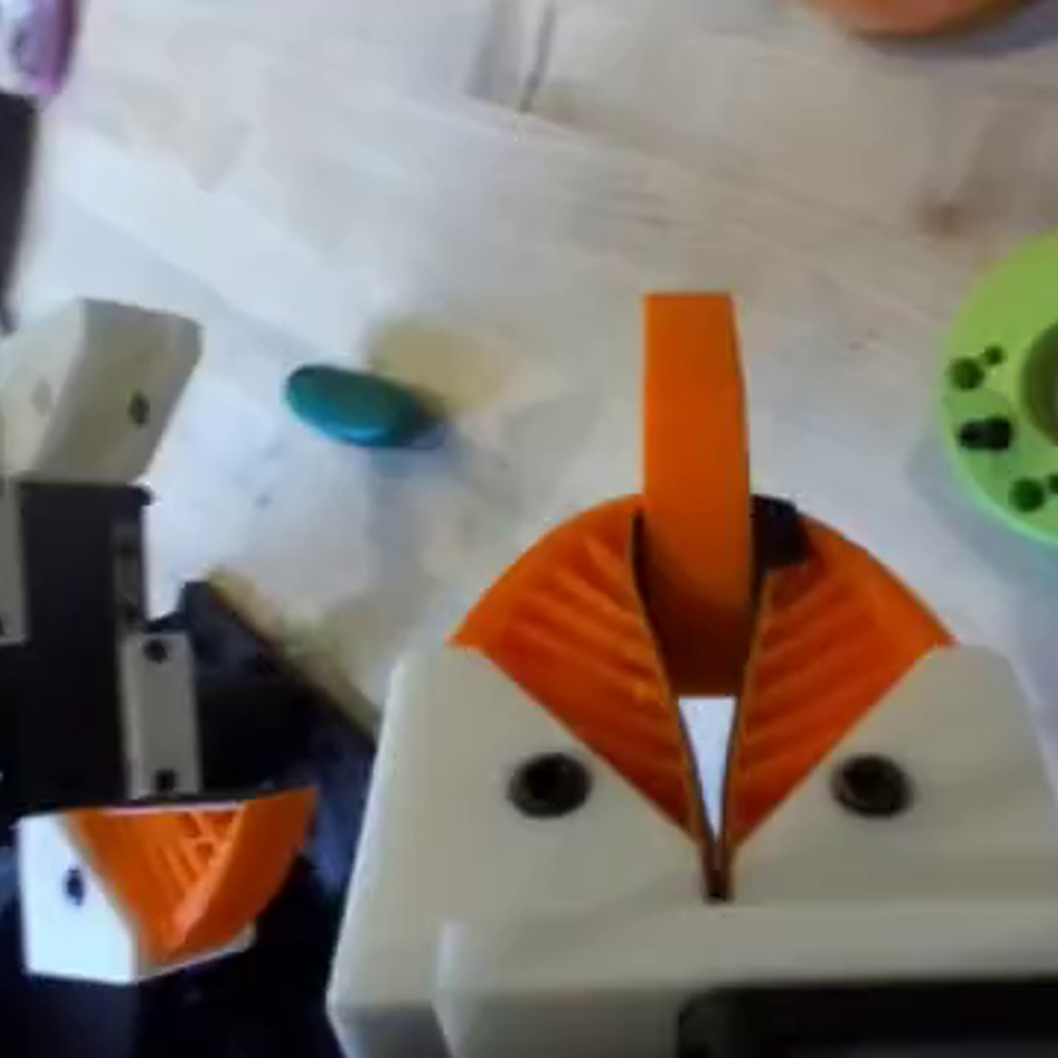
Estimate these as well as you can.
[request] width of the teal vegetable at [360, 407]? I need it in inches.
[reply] 1.3 in or so.
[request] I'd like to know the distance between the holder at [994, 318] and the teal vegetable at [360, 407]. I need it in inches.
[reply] Approximately 10.9 in.
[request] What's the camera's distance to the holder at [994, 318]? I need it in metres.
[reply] Around 0.311 m.
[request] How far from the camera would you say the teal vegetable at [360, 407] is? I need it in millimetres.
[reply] 463 mm, roughly.
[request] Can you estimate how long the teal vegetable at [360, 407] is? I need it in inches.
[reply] About 2.8 in, I think.
